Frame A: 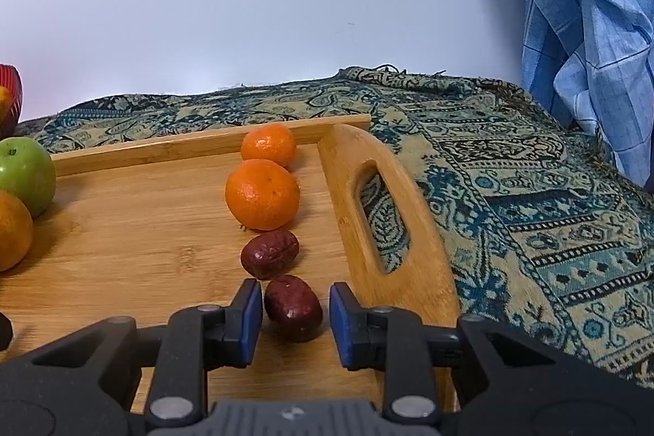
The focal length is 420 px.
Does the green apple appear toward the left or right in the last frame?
Left.
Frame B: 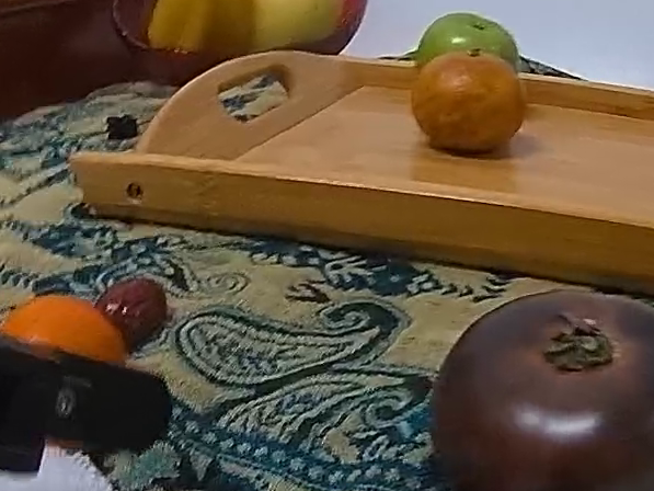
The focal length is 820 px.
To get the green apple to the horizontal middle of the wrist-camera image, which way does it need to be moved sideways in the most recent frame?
Left.
